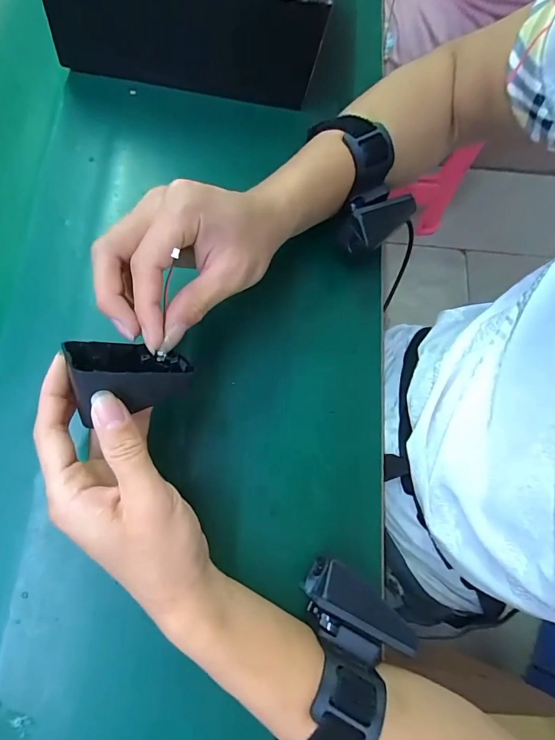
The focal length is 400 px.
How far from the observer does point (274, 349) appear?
0.33 metres

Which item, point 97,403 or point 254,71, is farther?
point 254,71

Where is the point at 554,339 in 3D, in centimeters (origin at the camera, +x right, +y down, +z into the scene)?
(17.0, -1.6, 30.0)

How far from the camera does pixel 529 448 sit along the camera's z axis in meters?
0.32

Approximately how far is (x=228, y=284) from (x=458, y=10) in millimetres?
798

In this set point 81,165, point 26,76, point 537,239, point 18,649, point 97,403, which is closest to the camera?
point 97,403

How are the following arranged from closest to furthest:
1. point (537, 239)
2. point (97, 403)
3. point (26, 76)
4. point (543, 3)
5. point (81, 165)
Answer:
point (97, 403)
point (543, 3)
point (81, 165)
point (26, 76)
point (537, 239)

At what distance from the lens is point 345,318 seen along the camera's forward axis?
35.5 cm

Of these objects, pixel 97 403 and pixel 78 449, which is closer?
pixel 97 403

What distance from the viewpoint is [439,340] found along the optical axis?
43.7 cm

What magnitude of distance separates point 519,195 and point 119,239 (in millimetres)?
1315

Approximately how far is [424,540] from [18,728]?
34.4cm

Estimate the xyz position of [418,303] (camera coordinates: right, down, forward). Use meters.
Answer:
(0.401, -0.192, 1.365)

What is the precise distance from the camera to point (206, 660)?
0.19 meters

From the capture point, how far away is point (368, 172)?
12.58 inches

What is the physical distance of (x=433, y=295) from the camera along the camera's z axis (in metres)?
1.36

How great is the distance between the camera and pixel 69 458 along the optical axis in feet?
0.62

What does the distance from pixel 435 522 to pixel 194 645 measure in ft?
0.80

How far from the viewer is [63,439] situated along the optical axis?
19.1 cm

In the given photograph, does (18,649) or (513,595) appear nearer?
(18,649)

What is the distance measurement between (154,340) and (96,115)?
0.28m

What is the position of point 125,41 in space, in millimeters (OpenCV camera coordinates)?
(-148, -300, 368)

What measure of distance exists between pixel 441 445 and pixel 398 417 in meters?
0.06
